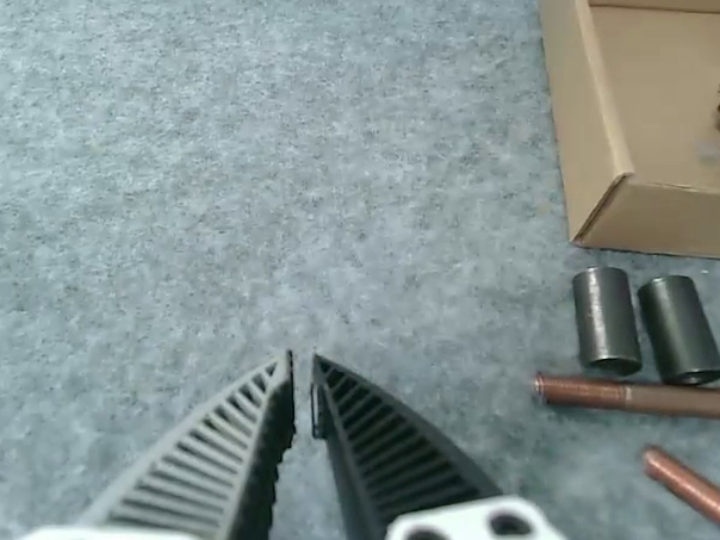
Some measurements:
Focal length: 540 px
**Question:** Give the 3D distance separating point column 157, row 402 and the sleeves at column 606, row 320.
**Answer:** ~5.7 in

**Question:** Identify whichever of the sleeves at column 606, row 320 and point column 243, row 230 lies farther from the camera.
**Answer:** point column 243, row 230

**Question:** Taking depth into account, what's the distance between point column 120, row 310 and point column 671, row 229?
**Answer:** ~7.6 in

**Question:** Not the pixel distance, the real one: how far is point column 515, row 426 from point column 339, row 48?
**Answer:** ~7.4 in

